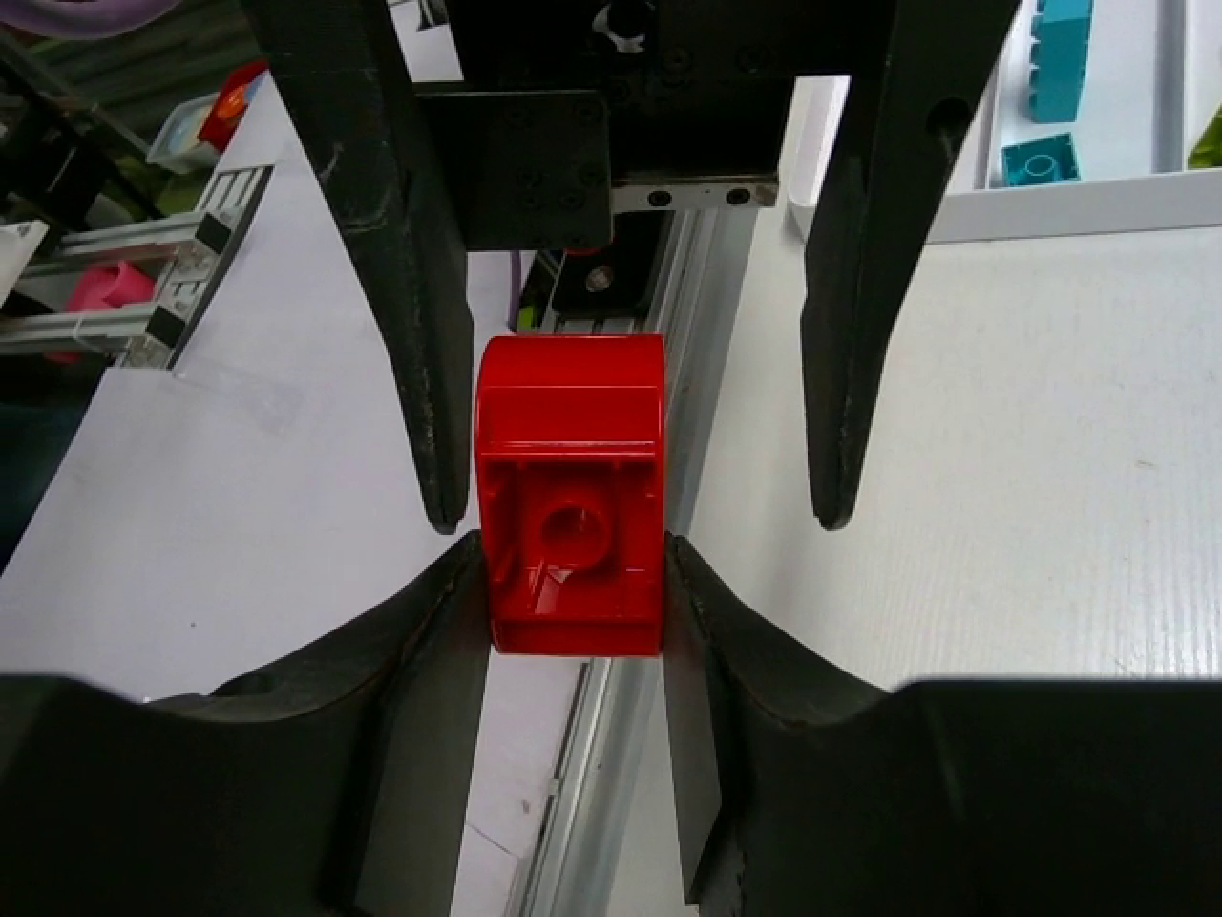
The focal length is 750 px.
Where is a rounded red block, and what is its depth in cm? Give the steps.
Location: (569, 409)
Edge pixels: (569, 337), (569, 654)
Size in the image = 654 − 337 = 317 px
Real size ≈ 5.9 cm
Depth = focal length × real size / size in the image = 750 × 5.9 / 317 = 14.0 cm
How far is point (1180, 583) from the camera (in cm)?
29.8
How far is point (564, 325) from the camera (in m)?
0.50
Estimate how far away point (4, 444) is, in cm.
82.0
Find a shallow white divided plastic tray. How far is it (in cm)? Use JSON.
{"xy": [1152, 96], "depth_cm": 38.6}
